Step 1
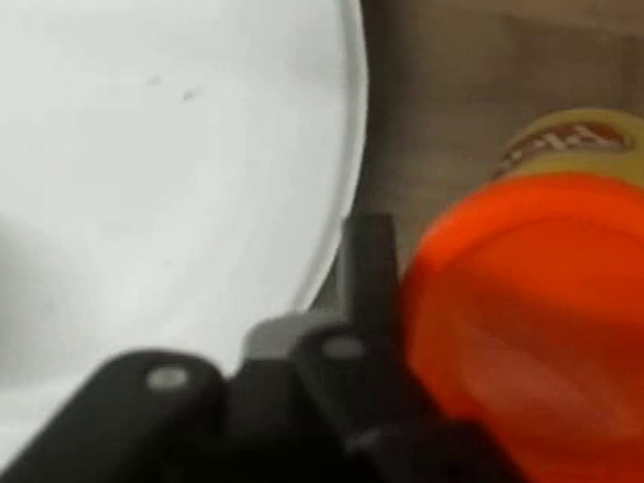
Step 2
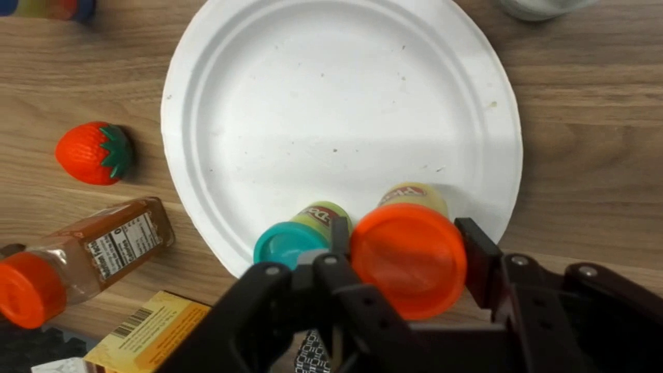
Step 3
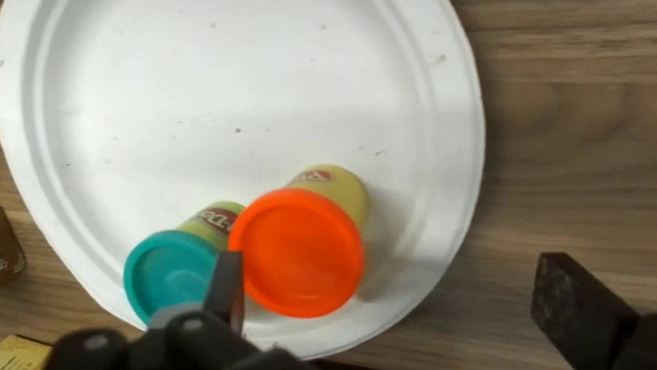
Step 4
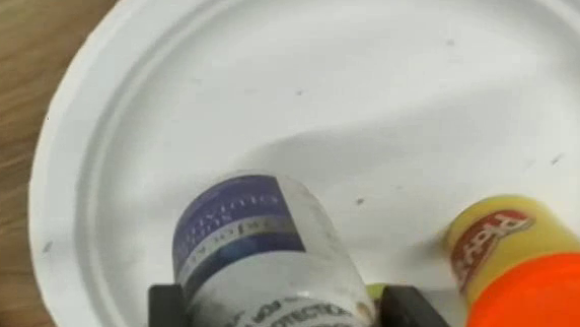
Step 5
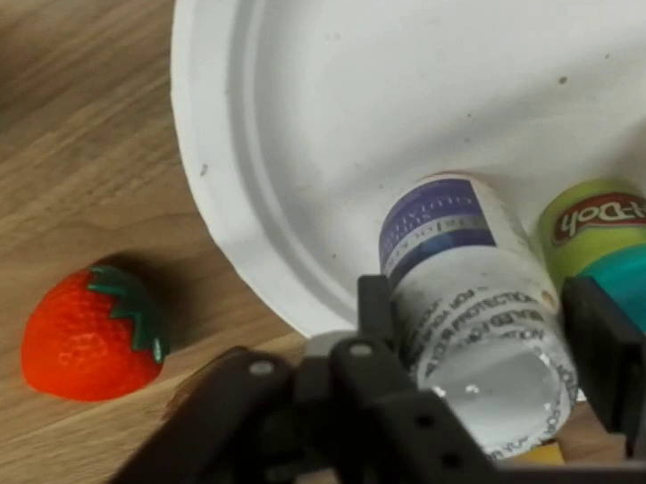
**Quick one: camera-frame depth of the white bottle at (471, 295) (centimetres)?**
Around 14.8 centimeters.

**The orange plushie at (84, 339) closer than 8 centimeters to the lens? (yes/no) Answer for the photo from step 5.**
No.

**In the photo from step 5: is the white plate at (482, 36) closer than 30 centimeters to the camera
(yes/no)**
Yes.

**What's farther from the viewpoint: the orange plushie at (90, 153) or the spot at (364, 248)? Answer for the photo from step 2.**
The orange plushie at (90, 153).

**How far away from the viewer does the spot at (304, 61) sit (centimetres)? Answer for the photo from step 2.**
Around 22.5 centimeters.

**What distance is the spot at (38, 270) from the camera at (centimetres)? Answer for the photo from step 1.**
Around 27.6 centimeters.

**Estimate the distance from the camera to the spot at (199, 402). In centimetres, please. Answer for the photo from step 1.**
Around 11.6 centimeters.

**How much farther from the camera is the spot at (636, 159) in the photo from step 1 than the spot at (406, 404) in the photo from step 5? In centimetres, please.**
7.6 centimeters.

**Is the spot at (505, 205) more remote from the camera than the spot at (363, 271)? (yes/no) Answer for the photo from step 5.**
No.

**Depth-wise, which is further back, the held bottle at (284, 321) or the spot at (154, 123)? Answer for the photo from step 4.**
The spot at (154, 123).

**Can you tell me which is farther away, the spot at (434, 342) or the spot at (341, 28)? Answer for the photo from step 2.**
The spot at (341, 28).

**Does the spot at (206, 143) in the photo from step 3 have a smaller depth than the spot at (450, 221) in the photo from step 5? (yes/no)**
No.

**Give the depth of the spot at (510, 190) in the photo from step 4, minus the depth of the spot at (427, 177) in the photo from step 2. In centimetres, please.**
4.5 centimeters.

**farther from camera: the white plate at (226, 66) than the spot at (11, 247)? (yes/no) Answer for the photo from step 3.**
No.

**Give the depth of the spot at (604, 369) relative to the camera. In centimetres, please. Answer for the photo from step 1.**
Around 15.6 centimeters.

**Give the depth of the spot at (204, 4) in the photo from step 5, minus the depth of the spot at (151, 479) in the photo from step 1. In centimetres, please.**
6.2 centimeters.

